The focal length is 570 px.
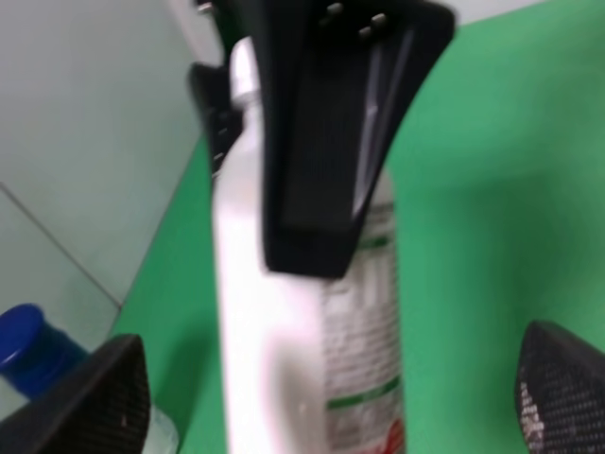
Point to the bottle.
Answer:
(285,331)

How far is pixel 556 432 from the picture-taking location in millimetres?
91

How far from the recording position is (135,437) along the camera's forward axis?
0.282 ft

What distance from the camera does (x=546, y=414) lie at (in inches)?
3.74

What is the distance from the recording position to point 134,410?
0.317 feet
